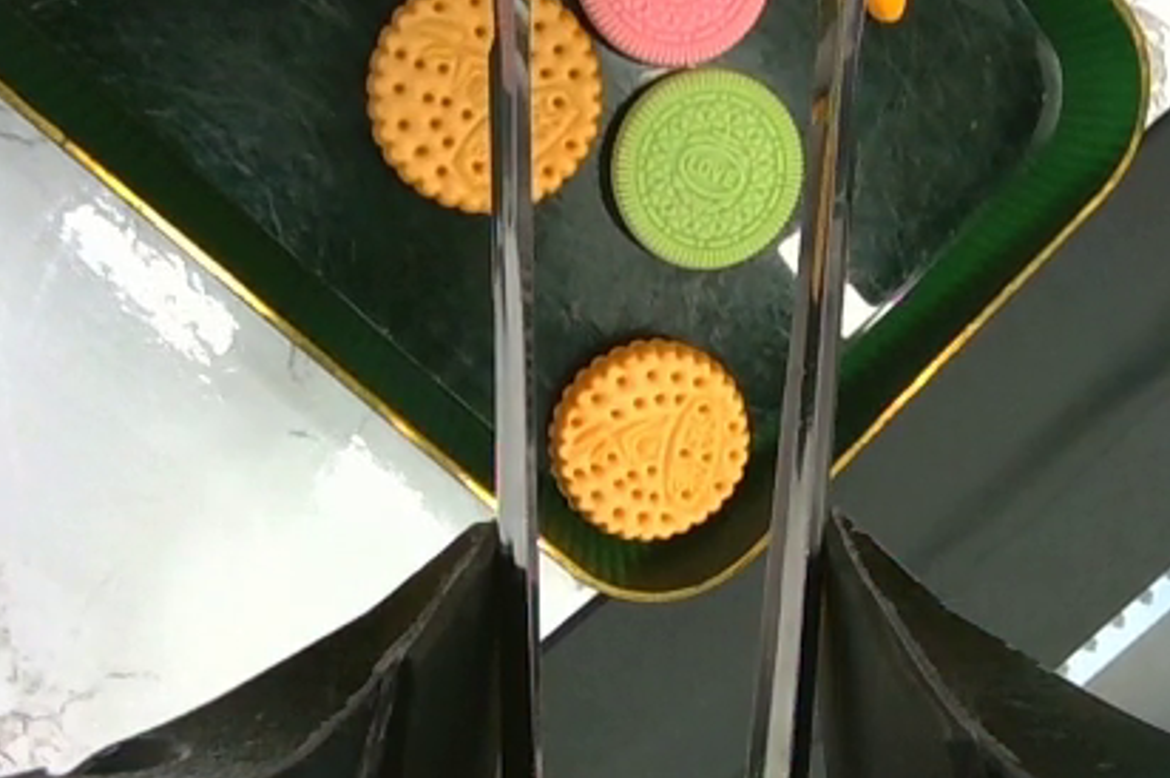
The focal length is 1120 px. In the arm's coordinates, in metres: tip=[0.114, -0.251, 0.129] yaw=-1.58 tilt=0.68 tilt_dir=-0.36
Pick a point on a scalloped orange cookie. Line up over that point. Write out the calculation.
Scalloped orange cookie: at (648, 427)
Where the gripper would land: (529, 364)
Gap right in the image ≈ 0.025 m
Gap up in the image ≈ -0.014 m
Image right, in the arm's axes = (cos(yaw), sin(yaw)) = (cos(-1.58), sin(-1.58)) = (-0.009, -1.000)
Image up, in the arm's axes = (-sin(yaw), cos(yaw)) = (1.000, -0.009)
Move = gap right × image right + gap up × image up = 0.025 × (-0.009, -1.000) + (-0.014) × (1.000, -0.009) = (-0.014, -0.025) m
New position = tip + move = (0.114, -0.251) + (-0.014, -0.025) = (0.100, -0.276) m
Distance to move = √((-0.014)² + (-0.025)²) = 0.029 m
Already lined up (within 0.02 m)? 0.029 ≥ 0.02, so no
